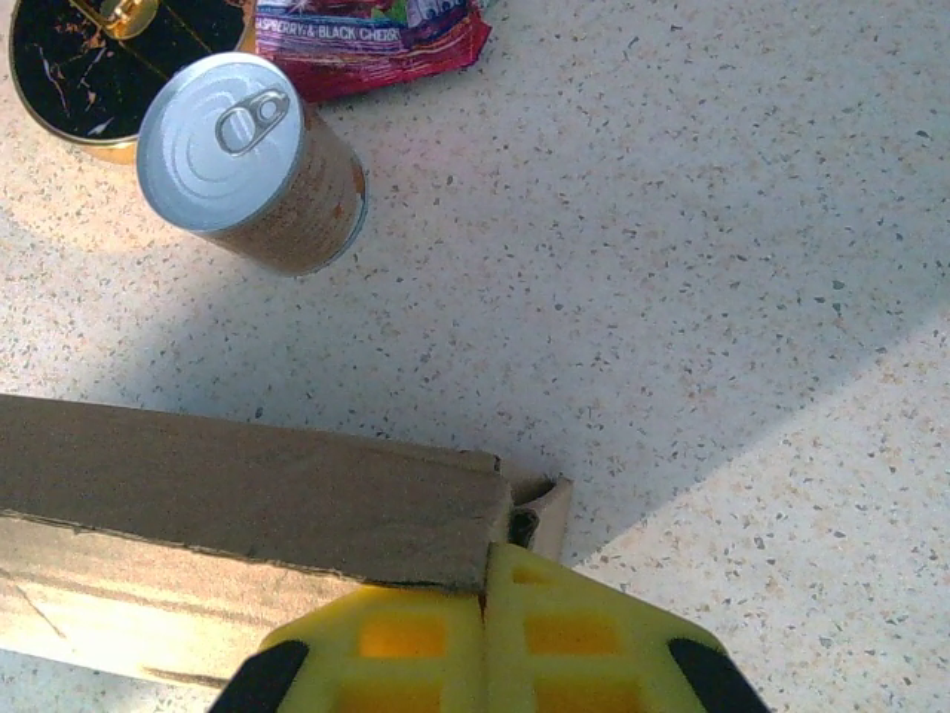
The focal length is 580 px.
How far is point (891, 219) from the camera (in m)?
0.227
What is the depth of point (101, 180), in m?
0.317
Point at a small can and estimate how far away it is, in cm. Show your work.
Pixel: (242, 167)
Edge pixels: (192, 230), (310, 113)
Size in the image = sqrt((310 - 192)^2 + (230 - 113)^2) = 166 px
True size ≈ 6.5 cm
Depth = focal length * true size / size in the image = 580 * 6.5 / 166 = 22.7 cm
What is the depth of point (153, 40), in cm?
29.9
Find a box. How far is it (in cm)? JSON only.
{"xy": [166, 538], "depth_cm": 8.4}
